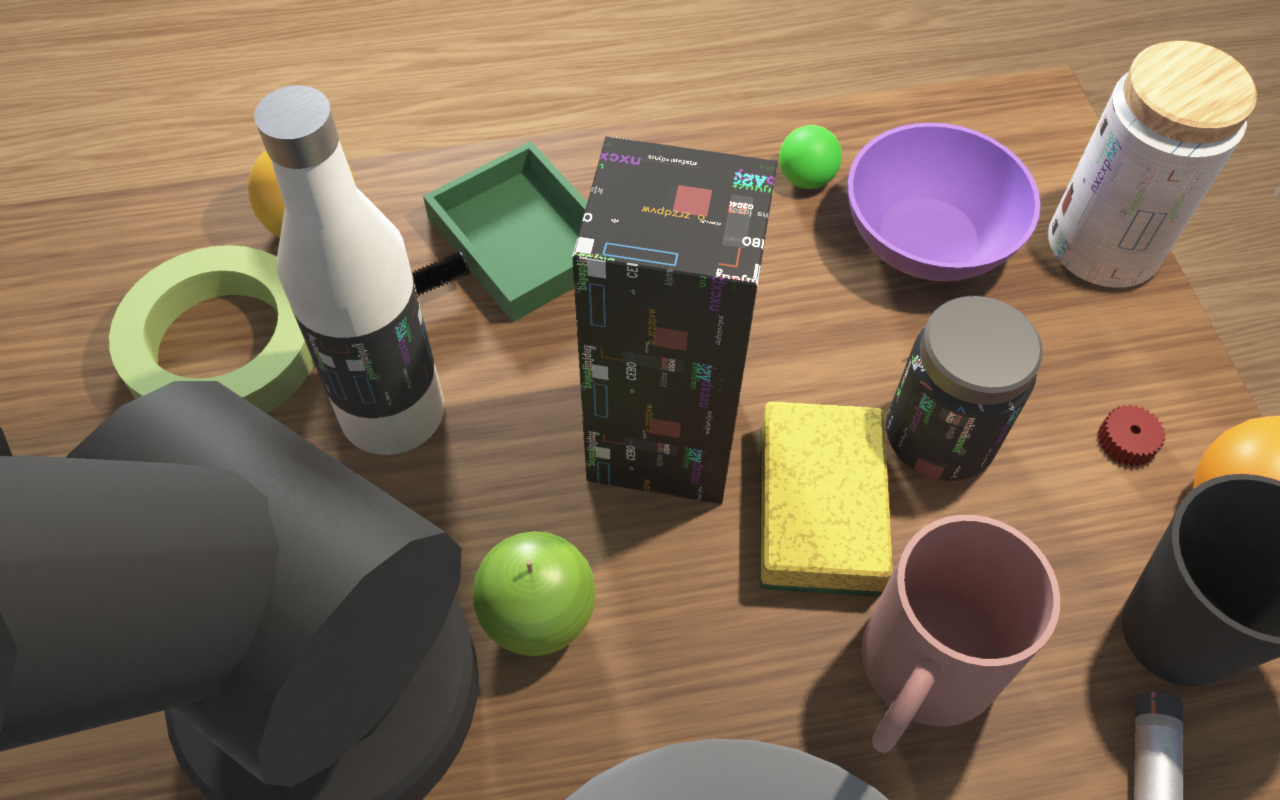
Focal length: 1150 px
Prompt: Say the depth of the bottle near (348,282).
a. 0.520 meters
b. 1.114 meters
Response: a

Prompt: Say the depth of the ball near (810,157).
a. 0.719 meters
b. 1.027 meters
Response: a

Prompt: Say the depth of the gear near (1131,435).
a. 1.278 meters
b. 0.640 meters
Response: b

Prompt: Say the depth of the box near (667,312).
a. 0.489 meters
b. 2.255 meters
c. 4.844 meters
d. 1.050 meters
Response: a

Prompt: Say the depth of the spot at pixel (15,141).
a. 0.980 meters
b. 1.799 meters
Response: b

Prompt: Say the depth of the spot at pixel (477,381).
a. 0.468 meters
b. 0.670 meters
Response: b

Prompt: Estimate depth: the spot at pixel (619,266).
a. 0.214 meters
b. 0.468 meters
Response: b

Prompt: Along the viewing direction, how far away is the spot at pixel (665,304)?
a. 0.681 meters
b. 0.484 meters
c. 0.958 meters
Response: b

